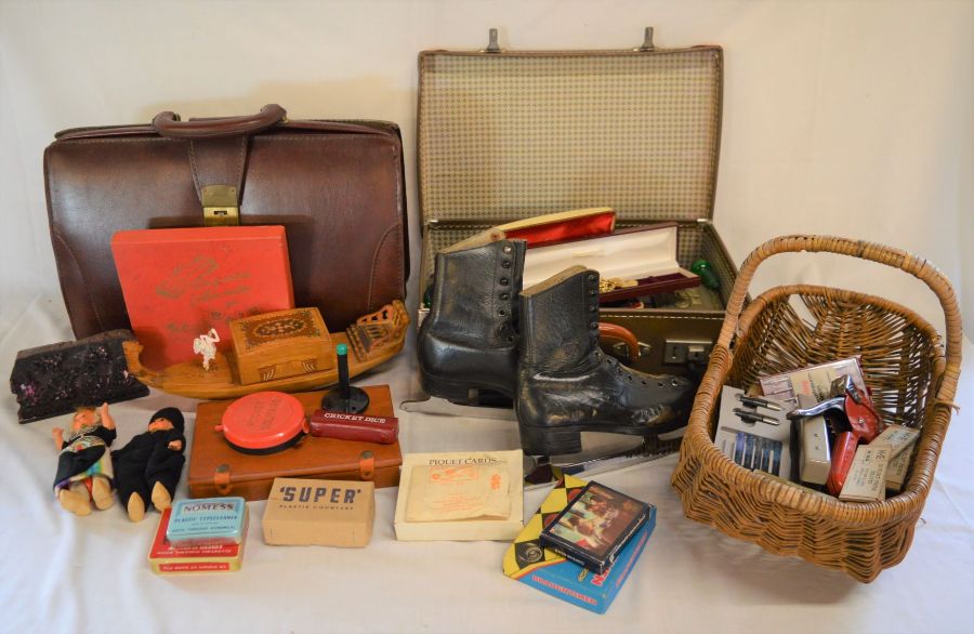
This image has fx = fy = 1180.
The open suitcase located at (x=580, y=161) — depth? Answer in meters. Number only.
1.71
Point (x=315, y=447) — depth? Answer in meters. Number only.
1.38
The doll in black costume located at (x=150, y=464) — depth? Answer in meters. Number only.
1.35
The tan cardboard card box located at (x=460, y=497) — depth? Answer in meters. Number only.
1.31
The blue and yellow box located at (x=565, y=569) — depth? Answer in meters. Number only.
1.24
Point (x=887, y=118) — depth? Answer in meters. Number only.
1.71
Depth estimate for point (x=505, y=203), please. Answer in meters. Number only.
1.74
